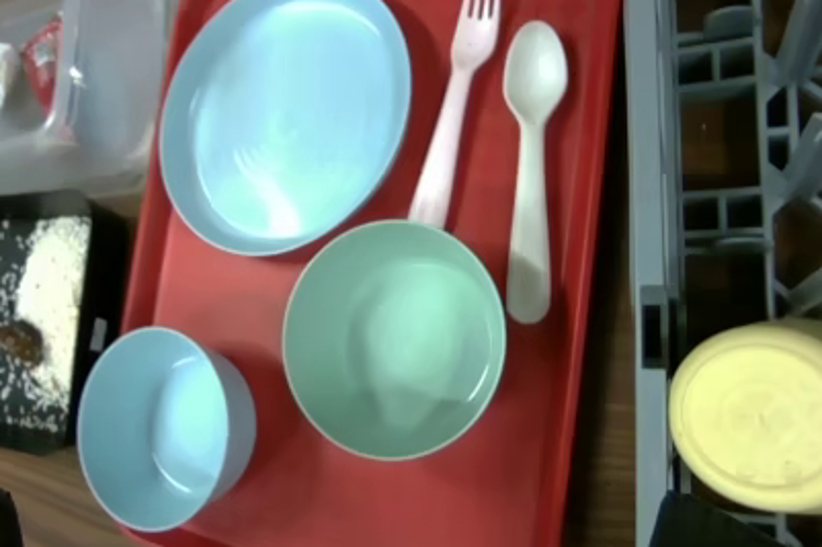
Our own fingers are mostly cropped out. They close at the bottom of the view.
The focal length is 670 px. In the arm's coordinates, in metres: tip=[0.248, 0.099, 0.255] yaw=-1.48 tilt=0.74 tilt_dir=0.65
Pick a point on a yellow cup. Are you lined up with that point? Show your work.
Yellow cup: at (800, 412)
Where the gripper would land, going straight down: (572, 436)
Error right in the picture ≈ 0.080 m
Error up in the picture ≈ 0.014 m
Picture right, in the arm's axes = (cos(yaw), sin(yaw)) = (cos(-1.48), sin(-1.48)) = (0.091, -0.996)
Picture up, in the arm's axes = (-sin(yaw), cos(yaw)) = (0.996, 0.091)
Move = error right × picture right + error up × picture up = 0.080 × (0.091, -0.996) + 0.014 × (0.996, 0.091) = (0.021, -0.078) m
Goal = tip + move = (0.248, 0.099) + (0.021, -0.078) = (0.269, 0.021) m
Distance to move = √(0.021² + (-0.078)²) = 0.081 m
Lined up (within 0.02 m)? 0.081 ≥ 0.02, so no
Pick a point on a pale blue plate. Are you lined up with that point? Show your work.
Pale blue plate: at (290, 87)
Where the gripper would land, going straight down: (572, 436)
Error right in the picture ≈ -0.166 m
Error up in the picture ≈ 0.221 m
Picture right, in the arm's axes = (cos(yaw), sin(yaw)) = (cos(-1.48), sin(-1.48)) = (0.091, -0.996)
Picture up, in the arm's axes = (-sin(yaw), cos(yaw)) = (0.996, 0.091)
Move = error right × picture right + error up × picture up = -0.166 × (0.091, -0.996) + 0.221 × (0.996, 0.091) = (0.205, 0.185) m
Goal = tip + move = (0.248, 0.099) + (0.205, 0.185) = (0.453, 0.284) m
Distance to move = √(0.205² + 0.185²) = 0.276 m
Lined up (within 0.02 m)? 0.276 ≥ 0.02, so no
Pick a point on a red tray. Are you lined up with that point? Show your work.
Red tray: at (413, 545)
Where the gripper would land, going straight down: (572, 436)
Error right in the picture ≈ -0.087 m
Error up in the picture ≈ -0.060 m
Picture right, in the arm's axes = (cos(yaw), sin(yaw)) = (cos(-1.48), sin(-1.48)) = (0.091, -0.996)
Picture up, in the arm's axes = (-sin(yaw), cos(yaw)) = (0.996, 0.091)
Move = error right × picture right + error up × picture up = -0.087 × (0.091, -0.996) + (-0.060) × (0.996, 0.091) = (-0.068, 0.081) m
Goal = tip + move = (0.248, 0.099) + (-0.068, 0.081) = (0.180, 0.180) m
Distance to move = √((-0.068)² + 0.081²) = 0.106 m
Lined up (within 0.02 m)? 0.106 ≥ 0.02, so no
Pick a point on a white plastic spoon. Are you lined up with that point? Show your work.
White plastic spoon: at (536, 82)
Where the gripper would land, going straight down: (572, 436)
Error right in the picture ≈ -0.007 m
Error up in the picture ≈ 0.184 m
Picture right, in the arm's axes = (cos(yaw), sin(yaw)) = (cos(-1.48), sin(-1.48)) = (0.091, -0.996)
Picture up, in the arm's axes = (-sin(yaw), cos(yaw)) = (0.996, 0.091)
Move = error right × picture right + error up × picture up = -0.007 × (0.091, -0.996) + 0.184 × (0.996, 0.091) = (0.183, 0.024) m
Goal = tip + move = (0.248, 0.099) + (0.183, 0.024) = (0.431, 0.123) m
Distance to move = √(0.183² + 0.024²) = 0.185 m
Lined up (within 0.02 m)? 0.185 ≥ 0.02, so no
